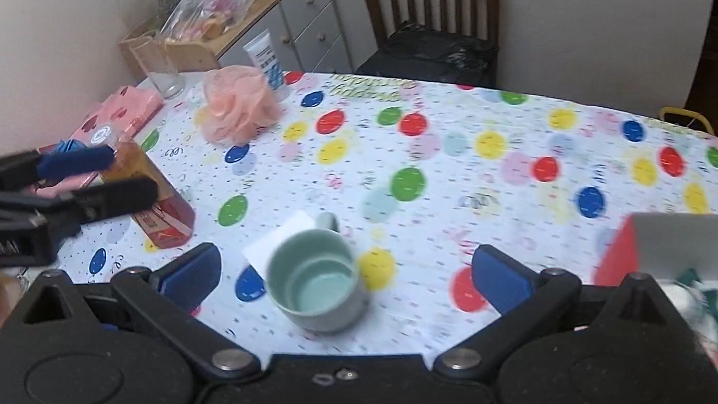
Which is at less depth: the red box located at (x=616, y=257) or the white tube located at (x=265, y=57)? red box
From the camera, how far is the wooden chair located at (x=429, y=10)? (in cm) 117.6
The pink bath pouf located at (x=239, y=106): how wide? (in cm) 12.1
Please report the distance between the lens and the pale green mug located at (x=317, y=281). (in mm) 395
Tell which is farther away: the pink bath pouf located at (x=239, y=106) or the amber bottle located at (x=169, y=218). pink bath pouf
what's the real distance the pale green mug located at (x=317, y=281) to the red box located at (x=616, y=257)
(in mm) 296
